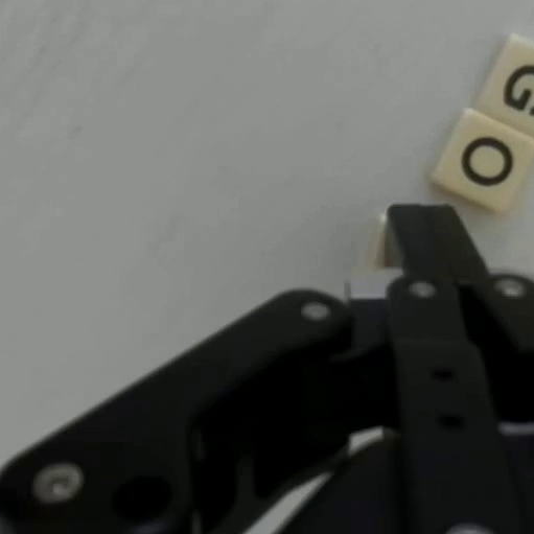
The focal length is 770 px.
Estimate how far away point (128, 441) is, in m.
0.092
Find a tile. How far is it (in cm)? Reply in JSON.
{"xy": [486, 159], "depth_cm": 17.5}
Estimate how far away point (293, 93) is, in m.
0.171
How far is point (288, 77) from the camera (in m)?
0.170
